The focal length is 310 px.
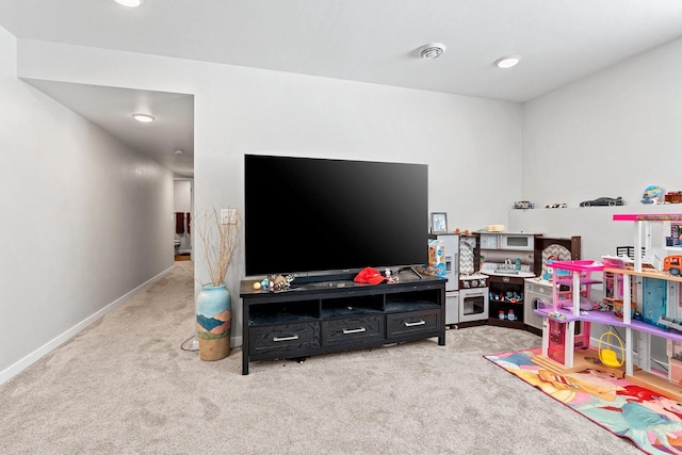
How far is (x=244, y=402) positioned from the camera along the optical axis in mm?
1957

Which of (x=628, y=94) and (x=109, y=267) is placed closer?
(x=628, y=94)

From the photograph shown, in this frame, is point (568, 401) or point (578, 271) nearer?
point (568, 401)

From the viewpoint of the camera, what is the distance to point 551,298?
292 cm

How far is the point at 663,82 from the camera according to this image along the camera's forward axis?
2516 millimetres

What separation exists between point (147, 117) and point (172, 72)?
0.85m

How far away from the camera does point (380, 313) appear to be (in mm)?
2643

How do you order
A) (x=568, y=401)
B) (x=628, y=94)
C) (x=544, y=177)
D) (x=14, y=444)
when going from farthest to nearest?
(x=544, y=177) > (x=628, y=94) > (x=568, y=401) > (x=14, y=444)

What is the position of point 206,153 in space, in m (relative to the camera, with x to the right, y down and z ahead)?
(-1.17, -0.64, 2.74)

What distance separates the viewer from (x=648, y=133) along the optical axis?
2.61m

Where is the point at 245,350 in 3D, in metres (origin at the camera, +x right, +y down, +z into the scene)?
(-0.69, 0.89, 2.29)

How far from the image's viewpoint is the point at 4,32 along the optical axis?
2.22 m

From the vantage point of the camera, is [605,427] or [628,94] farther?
[628,94]

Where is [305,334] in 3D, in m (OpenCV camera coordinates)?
(-0.28, 0.83, 2.46)

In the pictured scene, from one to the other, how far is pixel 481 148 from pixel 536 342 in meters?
2.13

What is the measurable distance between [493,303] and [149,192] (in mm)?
5586

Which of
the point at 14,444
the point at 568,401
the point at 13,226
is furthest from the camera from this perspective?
the point at 13,226

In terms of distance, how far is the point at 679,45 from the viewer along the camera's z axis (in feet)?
7.97

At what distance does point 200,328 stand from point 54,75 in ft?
7.34

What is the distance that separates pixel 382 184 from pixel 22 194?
2.84 m

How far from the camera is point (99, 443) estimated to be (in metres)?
1.59

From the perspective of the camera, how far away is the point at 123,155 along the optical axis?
4328 mm

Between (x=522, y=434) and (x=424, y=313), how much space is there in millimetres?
1187
